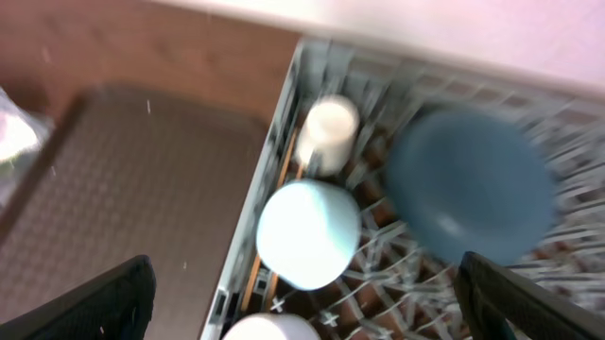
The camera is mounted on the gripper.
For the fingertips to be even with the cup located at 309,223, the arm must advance 17.8 cm.
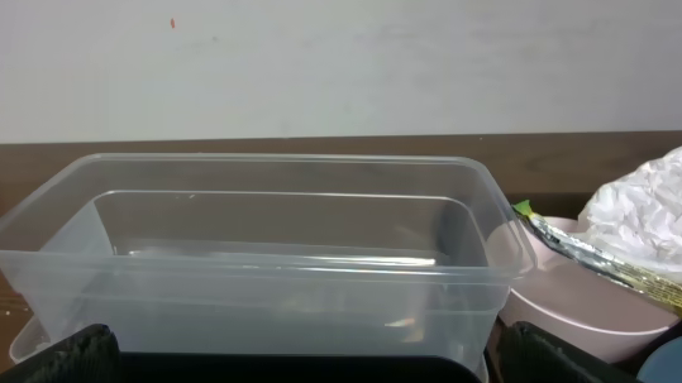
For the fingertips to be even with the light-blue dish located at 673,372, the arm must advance 9.3 cm.
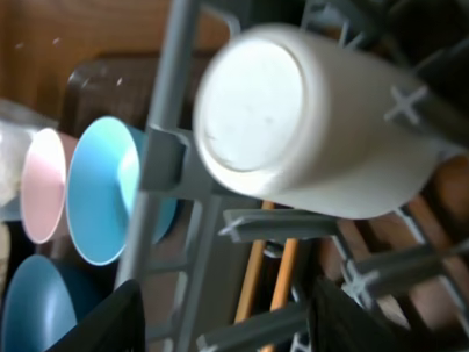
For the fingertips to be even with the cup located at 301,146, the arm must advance 3.5 cm.
